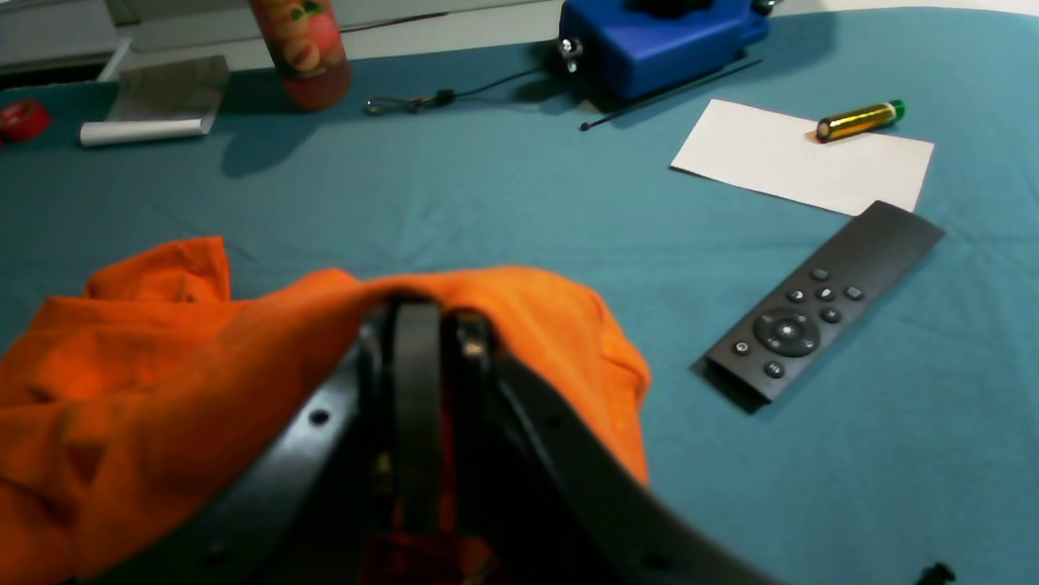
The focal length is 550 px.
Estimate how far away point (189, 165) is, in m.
0.448
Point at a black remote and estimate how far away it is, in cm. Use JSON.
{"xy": [821, 317], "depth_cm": 29.6}
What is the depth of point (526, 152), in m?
0.402
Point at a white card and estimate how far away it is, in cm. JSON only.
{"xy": [801, 164], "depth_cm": 36.3}
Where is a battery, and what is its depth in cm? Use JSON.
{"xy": [861, 119], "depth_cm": 36.4}
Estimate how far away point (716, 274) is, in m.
0.330
